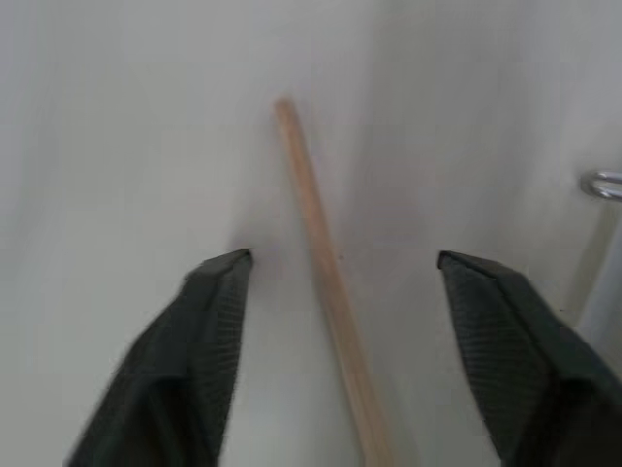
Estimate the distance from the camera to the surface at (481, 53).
113 millimeters
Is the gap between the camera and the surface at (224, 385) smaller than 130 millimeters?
yes
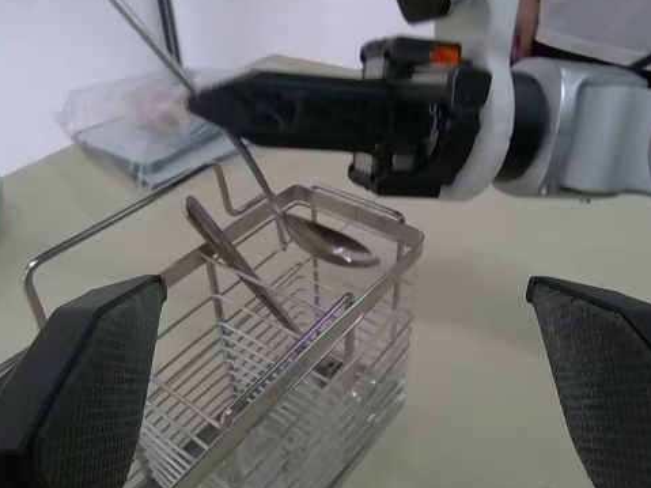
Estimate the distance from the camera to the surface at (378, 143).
205 millimeters
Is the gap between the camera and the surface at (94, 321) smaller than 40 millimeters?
no
